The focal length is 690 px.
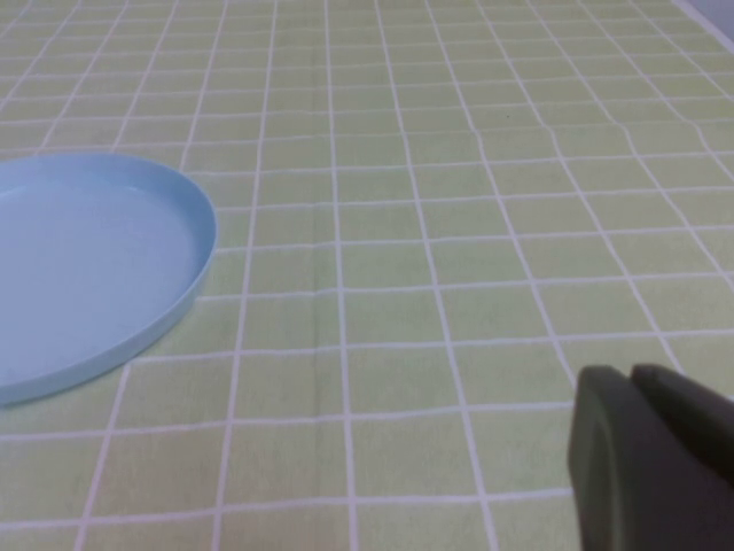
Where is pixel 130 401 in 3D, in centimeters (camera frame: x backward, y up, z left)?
(-29.1, -4.9, 9.5)

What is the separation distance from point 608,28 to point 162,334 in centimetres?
48.5

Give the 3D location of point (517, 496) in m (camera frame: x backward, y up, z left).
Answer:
(-0.256, -0.079, -0.059)

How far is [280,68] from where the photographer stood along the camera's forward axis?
21.38 inches

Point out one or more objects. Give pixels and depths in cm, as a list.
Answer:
- blue plate (82, 263): 35.8 cm

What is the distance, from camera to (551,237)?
1.231ft

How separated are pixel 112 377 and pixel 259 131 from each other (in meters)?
0.223

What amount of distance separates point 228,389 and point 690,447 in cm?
23.0

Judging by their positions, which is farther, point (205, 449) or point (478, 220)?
point (478, 220)

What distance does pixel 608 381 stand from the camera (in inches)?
4.23

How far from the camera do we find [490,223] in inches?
15.18

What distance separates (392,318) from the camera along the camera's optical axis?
0.328 metres

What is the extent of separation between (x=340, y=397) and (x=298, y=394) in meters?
0.018

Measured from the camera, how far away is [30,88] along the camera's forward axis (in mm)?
513

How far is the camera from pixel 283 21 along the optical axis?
2.022 ft

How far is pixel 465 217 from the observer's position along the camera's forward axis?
390 mm

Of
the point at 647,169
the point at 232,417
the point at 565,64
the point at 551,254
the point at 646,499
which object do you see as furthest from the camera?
the point at 565,64

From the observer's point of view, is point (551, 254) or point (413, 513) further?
point (551, 254)
